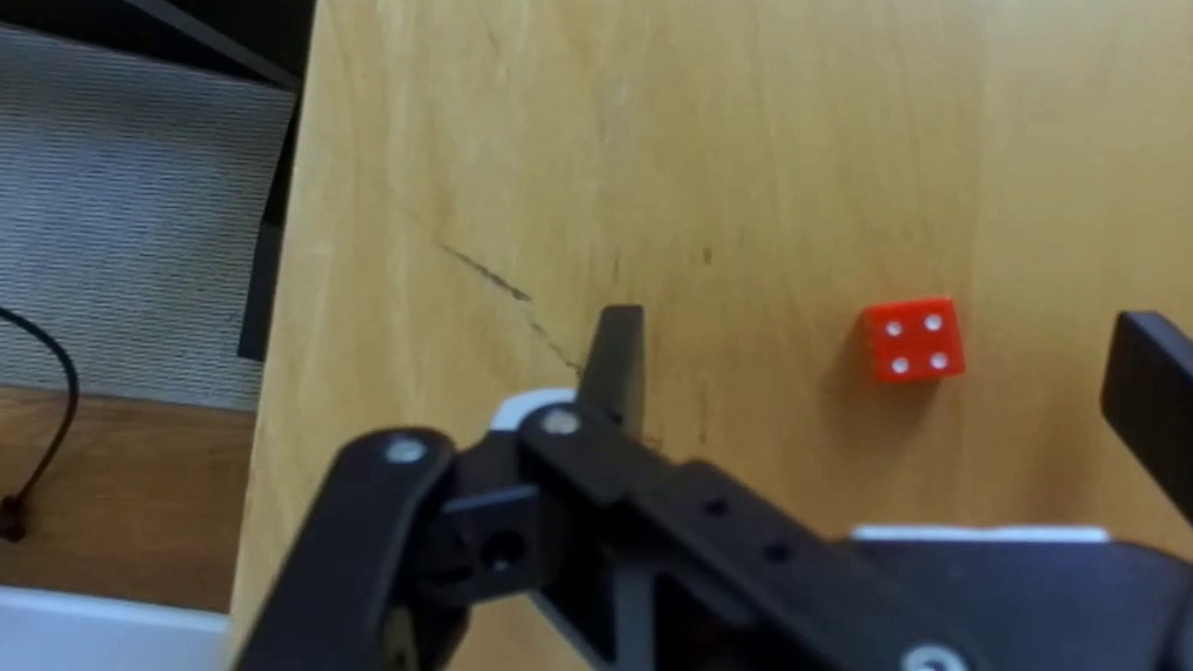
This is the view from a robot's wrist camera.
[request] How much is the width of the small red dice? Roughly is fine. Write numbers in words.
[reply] Seventeen millimetres
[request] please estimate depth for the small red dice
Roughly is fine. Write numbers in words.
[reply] One hundred sixty-two millimetres
